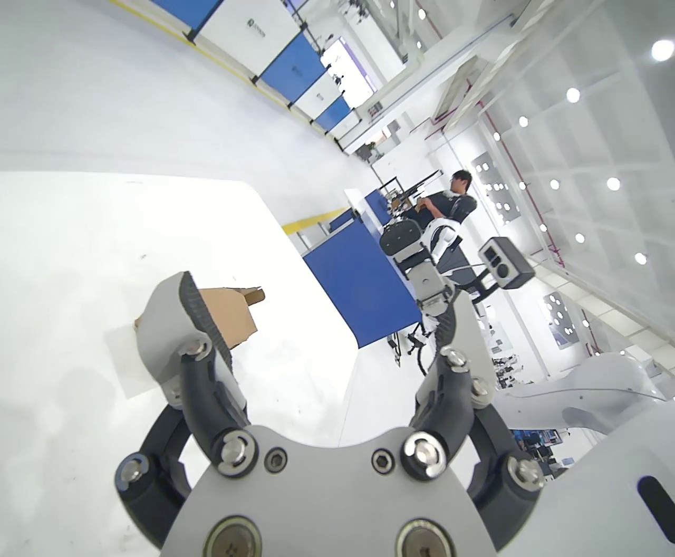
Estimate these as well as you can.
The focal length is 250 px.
The distance from the camera to the carton at <232, 316> is 33 cm.
Point <256, 133> and point <381, 288> are 264 cm apart.
The range from the camera to point <381, 288> is 128 cm.
